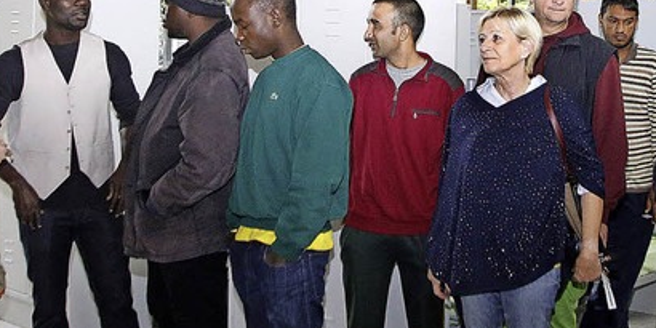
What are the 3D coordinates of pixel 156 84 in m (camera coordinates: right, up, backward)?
(-0.56, 0.26, -3.33)

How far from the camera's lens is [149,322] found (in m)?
5.31

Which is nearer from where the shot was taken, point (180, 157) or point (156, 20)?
point (180, 157)

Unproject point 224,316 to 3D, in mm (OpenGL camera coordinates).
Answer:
(-333, -493, -3331)

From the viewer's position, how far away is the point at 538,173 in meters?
2.82

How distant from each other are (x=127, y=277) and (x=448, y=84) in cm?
138

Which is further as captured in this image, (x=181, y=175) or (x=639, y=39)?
(x=639, y=39)

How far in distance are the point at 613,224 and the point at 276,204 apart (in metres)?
2.07

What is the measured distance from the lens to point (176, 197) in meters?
3.10

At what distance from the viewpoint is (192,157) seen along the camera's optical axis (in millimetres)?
3070

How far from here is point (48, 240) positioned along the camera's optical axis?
3714 mm

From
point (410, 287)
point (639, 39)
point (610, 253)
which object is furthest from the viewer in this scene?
point (639, 39)

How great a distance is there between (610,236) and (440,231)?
1.80m

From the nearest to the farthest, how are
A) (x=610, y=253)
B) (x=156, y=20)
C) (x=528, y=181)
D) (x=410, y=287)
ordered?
(x=528, y=181)
(x=410, y=287)
(x=610, y=253)
(x=156, y=20)

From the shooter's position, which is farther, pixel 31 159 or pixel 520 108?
pixel 31 159

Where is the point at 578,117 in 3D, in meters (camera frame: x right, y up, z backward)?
(0.72, 0.13, -2.89)

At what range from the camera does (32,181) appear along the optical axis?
375 cm

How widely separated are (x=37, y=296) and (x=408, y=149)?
4.79ft

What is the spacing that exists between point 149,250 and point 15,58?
3.51 feet

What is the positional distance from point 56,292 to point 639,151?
8.32 feet

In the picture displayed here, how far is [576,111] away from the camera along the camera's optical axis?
2.89 m

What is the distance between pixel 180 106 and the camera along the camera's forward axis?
3.17 m

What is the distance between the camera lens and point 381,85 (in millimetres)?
3569
